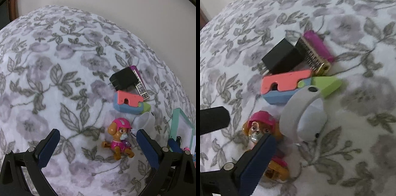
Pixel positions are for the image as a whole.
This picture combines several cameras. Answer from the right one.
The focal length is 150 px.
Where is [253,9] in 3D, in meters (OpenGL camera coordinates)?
(-0.168, 0.286, -0.425)

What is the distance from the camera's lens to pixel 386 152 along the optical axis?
0.128 metres

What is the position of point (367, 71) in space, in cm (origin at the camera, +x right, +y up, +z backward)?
(8.9, 3.5, -17.8)

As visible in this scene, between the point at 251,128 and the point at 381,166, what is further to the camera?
the point at 251,128

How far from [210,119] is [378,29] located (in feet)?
0.837

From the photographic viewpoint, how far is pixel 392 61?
0.170 metres

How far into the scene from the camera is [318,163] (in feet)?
0.496

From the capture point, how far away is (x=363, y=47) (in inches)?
7.78

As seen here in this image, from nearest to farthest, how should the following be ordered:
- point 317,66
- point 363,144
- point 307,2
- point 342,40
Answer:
point 363,144, point 317,66, point 342,40, point 307,2

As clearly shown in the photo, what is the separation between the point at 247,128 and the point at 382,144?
0.151 metres

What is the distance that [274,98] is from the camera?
19.2 centimetres

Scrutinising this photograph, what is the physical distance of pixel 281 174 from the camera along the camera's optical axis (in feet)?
0.480

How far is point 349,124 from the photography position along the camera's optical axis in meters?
0.158

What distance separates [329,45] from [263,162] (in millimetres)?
193

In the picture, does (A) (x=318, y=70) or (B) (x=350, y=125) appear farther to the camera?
(A) (x=318, y=70)

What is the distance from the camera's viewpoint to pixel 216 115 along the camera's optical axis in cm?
11.3

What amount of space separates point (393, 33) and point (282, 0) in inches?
13.25
